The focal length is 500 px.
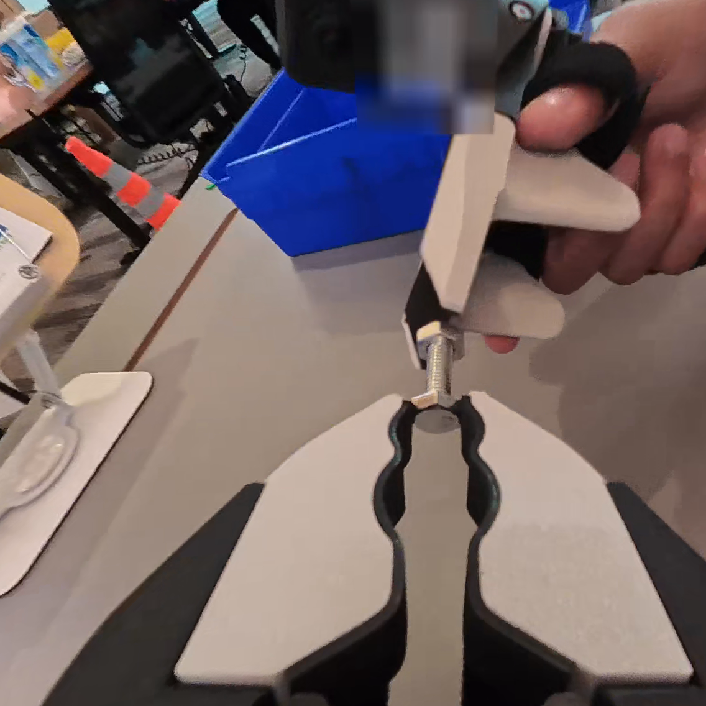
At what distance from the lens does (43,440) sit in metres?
0.554

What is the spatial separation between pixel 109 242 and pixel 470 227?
4001 millimetres

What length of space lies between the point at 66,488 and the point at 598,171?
0.489 meters

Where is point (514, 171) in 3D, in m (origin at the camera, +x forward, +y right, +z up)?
(0.146, 0.048, 0.050)

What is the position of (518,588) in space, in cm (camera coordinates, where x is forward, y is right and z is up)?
(6.6, 2.4, -3.5)

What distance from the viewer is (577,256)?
191mm

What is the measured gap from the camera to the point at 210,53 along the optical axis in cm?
559.2

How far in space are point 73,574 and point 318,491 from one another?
391 mm

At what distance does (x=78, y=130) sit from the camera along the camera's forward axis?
4.831 metres

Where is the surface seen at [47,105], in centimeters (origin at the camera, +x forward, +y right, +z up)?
(253.3, -119.1, 96.4)

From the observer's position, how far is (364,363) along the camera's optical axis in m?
0.375

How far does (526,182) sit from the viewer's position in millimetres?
144

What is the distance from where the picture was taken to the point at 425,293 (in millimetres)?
167

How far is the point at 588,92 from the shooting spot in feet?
0.502

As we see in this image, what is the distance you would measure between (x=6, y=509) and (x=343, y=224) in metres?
0.400

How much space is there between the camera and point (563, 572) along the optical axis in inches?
2.64

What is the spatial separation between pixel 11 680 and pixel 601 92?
1.555 ft
